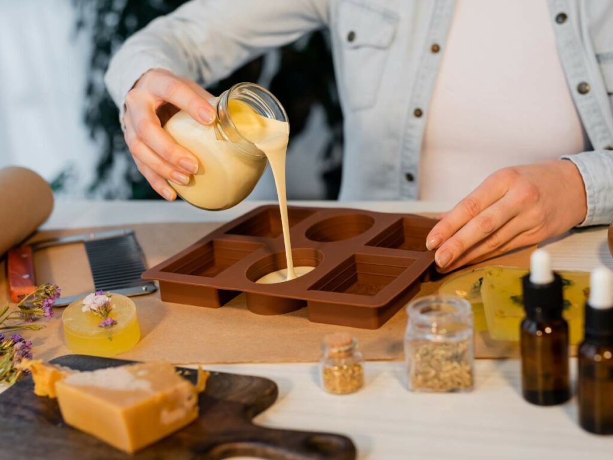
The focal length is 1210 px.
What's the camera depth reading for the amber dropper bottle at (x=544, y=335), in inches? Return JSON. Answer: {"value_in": 29.2}
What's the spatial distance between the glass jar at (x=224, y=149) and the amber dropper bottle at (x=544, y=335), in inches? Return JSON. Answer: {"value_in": 13.0}
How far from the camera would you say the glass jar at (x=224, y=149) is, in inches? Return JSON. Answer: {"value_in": 37.9}
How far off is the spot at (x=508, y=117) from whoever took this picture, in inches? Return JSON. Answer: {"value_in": 48.5}
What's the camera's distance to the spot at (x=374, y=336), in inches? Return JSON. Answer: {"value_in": 34.4}
